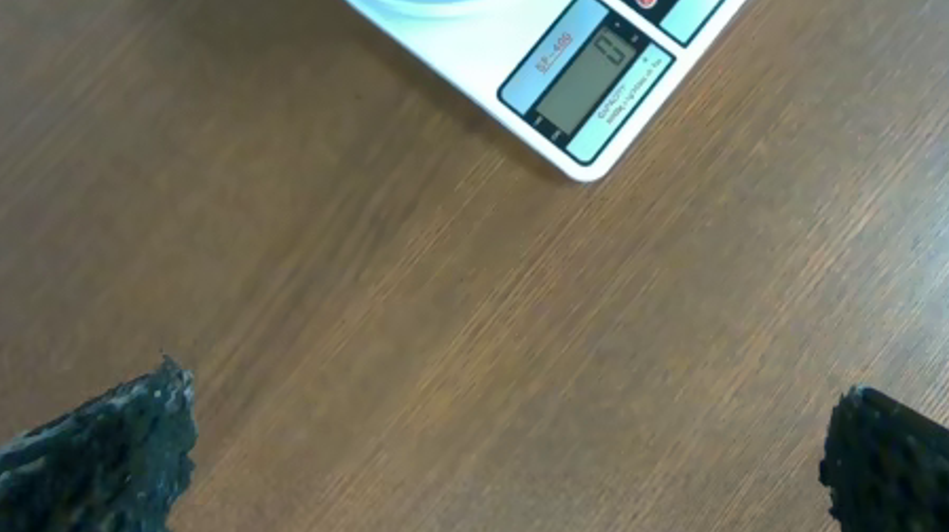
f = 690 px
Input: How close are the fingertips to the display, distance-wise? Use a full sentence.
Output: From the fingertips, the distance to the display comes to 10 in.
